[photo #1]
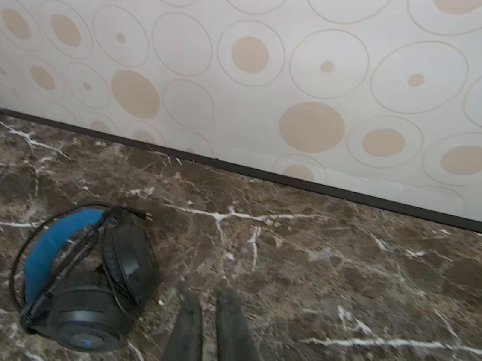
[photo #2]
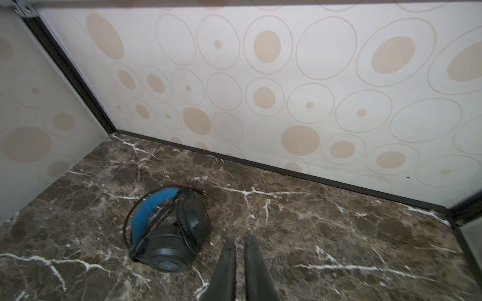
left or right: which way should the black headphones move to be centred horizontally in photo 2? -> right
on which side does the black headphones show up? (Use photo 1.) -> left
